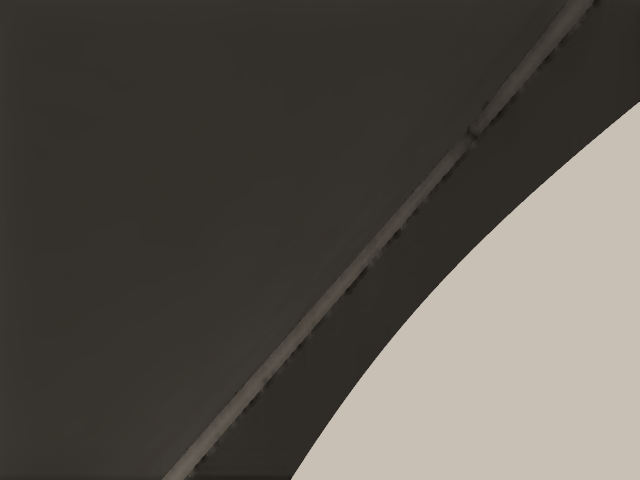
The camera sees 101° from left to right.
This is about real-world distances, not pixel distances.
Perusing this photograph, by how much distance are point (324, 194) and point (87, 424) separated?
256 millimetres

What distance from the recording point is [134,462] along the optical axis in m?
0.431

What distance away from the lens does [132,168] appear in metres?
0.085

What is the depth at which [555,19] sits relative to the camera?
1.150m

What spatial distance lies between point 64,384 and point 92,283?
0.076 metres

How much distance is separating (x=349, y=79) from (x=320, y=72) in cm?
3.3

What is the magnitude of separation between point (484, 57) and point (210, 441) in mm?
1817

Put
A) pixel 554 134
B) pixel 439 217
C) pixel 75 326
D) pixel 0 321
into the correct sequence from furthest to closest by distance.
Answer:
1. pixel 75 326
2. pixel 0 321
3. pixel 439 217
4. pixel 554 134

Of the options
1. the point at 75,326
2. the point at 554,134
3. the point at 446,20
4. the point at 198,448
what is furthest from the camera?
the point at 198,448

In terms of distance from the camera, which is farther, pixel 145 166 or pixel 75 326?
pixel 75 326

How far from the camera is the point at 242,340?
0.454 metres

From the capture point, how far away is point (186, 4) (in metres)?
0.067

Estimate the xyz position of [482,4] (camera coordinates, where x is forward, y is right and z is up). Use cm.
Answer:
(24.9, 15.3, 22.1)

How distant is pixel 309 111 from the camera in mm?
142

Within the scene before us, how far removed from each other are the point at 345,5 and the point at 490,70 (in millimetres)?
709

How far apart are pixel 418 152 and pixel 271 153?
1.785 ft

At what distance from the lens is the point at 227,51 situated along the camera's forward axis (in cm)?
8.3

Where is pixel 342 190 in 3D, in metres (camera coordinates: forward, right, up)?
(0.305, 0.026, 0.057)

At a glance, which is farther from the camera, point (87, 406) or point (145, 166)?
point (87, 406)

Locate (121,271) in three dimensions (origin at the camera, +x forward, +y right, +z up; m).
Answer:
(0.112, -0.084, -0.013)

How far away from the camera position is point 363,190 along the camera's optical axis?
40.1cm

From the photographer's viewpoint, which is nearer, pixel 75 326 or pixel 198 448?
pixel 75 326

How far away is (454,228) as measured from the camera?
2.8 cm
